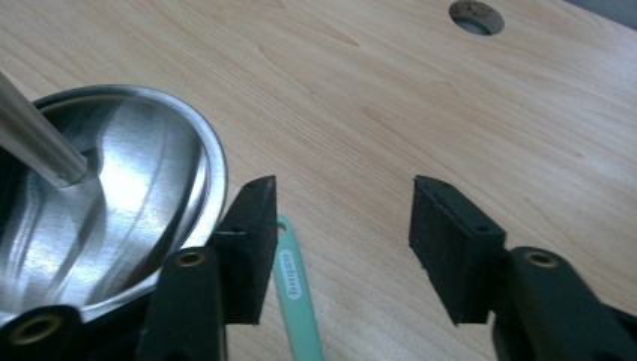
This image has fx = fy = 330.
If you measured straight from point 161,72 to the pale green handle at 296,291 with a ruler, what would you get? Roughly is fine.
17 cm
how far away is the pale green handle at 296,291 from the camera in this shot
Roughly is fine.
16 cm
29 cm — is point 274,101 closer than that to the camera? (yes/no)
Yes
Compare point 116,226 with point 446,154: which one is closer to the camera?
Point 116,226
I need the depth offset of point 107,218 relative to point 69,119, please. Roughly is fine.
-3 cm
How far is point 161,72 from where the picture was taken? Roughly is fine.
22 cm
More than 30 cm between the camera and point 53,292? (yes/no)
No
